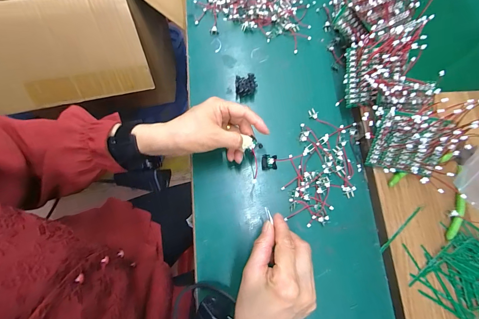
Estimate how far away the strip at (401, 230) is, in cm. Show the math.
Opposite edges: (421, 207), (381, 251)
Actual size ≈ 8.0 cm
Size in pixels = √((421 − 381)² + (251 − 207)²) = 59 px
Focal length ≈ 260 px
Distance = focal length × actual size / size in pixels = 260 × 8.0 / 59 = 35.3 cm
